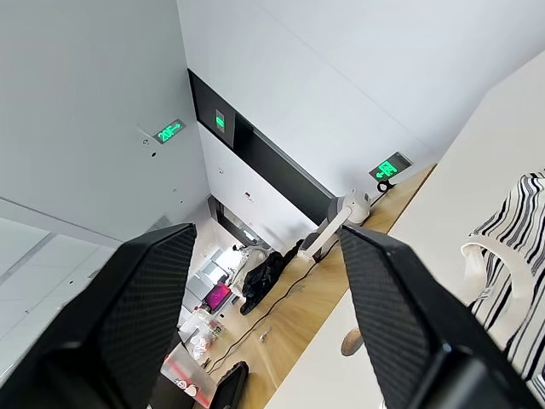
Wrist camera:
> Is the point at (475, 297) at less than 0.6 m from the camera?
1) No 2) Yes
2
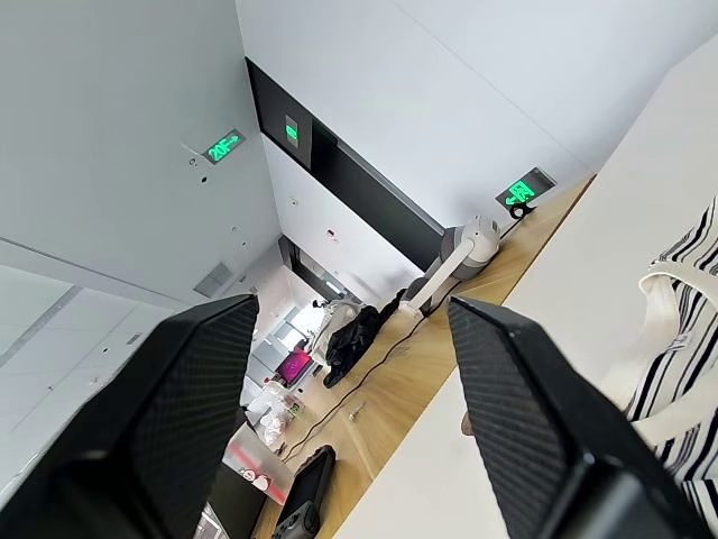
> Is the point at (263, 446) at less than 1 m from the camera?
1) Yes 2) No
1
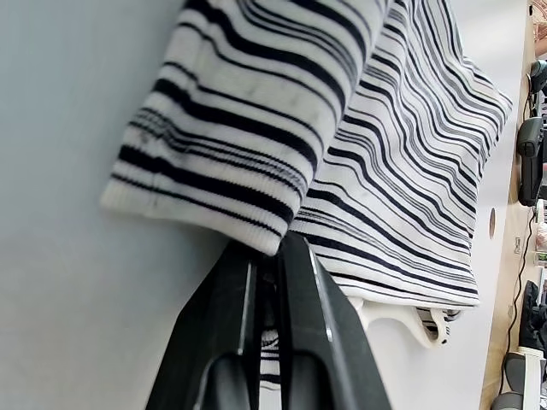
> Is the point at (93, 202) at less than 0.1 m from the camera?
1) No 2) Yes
2
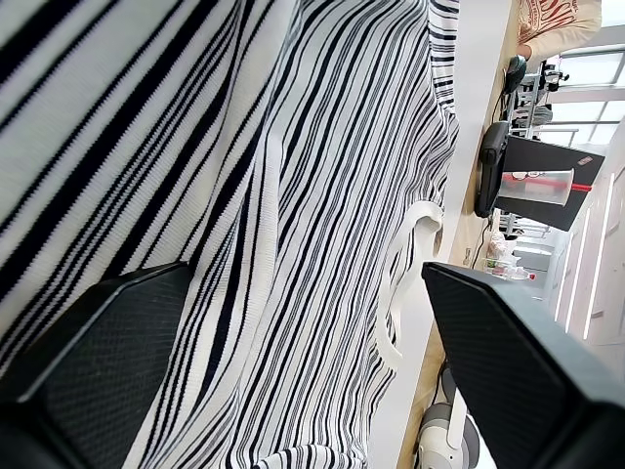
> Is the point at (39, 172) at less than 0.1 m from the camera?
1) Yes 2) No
1
